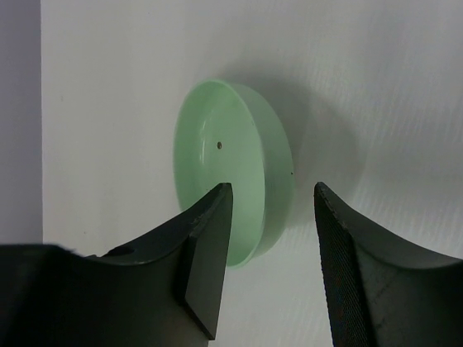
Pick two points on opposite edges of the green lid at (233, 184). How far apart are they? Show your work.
Real span ≈ 10.0 cm
Endpoints: (233, 84), (233, 265)
Apparent span = 265 - 84 = 181 px
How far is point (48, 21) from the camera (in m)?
0.342
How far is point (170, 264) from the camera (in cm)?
6.6
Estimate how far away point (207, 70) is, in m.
0.234
